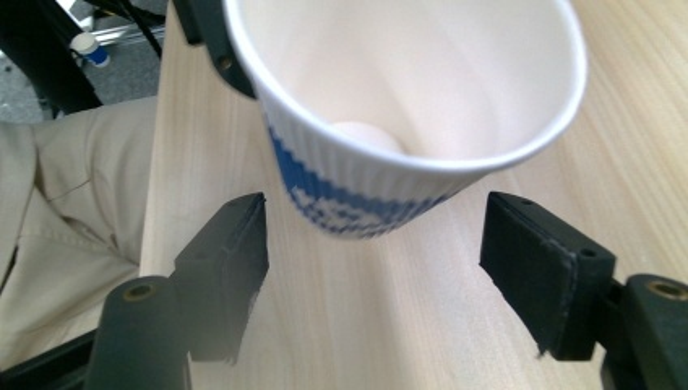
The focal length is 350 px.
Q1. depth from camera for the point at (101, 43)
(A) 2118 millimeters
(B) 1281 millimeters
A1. (B) 1281 millimeters

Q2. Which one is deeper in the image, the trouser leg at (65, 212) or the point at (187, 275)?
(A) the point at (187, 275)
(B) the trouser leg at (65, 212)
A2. (B) the trouser leg at (65, 212)

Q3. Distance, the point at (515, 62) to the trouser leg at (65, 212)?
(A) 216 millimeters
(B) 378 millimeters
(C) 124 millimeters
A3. (B) 378 millimeters

